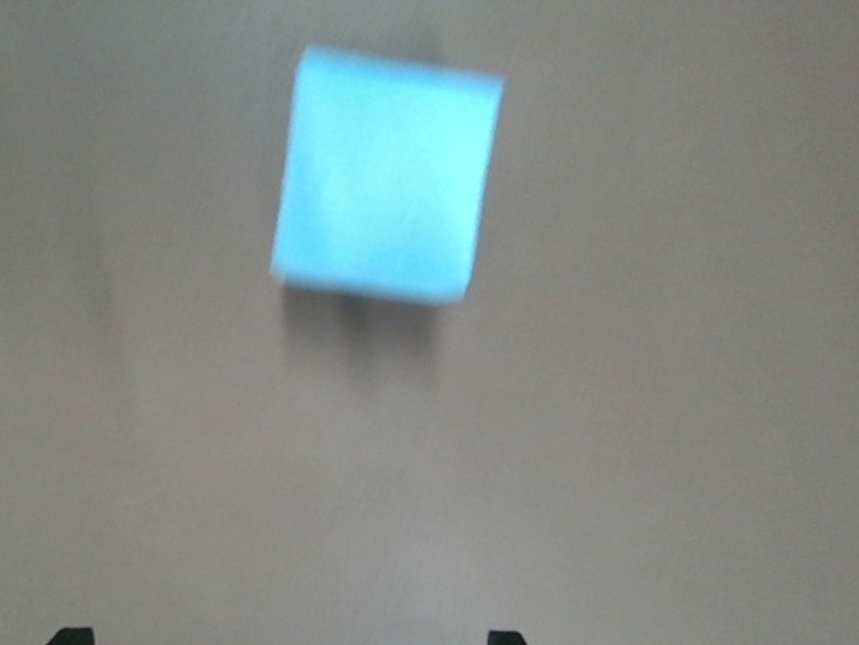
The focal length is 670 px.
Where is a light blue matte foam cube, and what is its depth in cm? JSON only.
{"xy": [389, 136], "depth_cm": 19.5}
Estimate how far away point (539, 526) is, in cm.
27.3
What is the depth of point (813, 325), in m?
0.264
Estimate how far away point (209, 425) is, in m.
0.265
